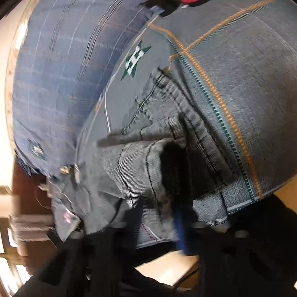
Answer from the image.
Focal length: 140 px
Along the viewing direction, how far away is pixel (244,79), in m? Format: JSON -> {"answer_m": 0.097}
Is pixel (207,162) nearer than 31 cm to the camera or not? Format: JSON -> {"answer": true}
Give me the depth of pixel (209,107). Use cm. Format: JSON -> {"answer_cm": 12.6}
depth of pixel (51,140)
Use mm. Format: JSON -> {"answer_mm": 611}
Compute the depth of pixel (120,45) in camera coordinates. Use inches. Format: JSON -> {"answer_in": 14.7}
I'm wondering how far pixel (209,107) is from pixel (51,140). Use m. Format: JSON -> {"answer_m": 0.747}
